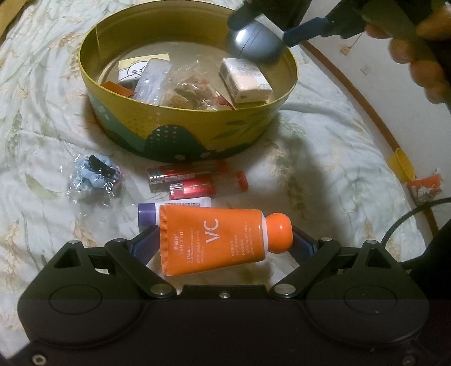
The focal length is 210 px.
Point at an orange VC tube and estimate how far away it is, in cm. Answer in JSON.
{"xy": [199, 239], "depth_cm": 13.3}
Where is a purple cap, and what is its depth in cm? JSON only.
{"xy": [146, 210], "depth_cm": 17.1}
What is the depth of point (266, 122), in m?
0.219
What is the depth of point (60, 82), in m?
0.209
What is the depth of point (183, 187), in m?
0.203
